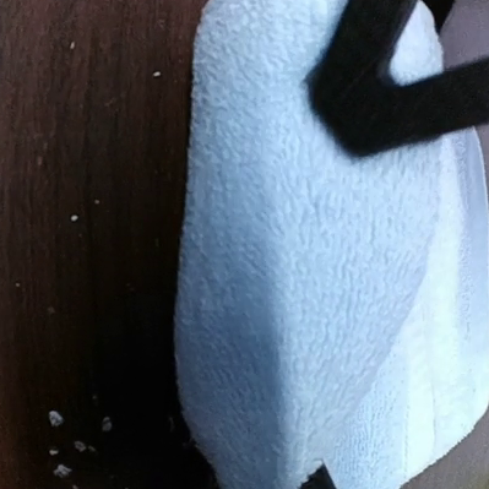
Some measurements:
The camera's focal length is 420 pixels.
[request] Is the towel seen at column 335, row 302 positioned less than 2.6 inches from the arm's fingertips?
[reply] Yes
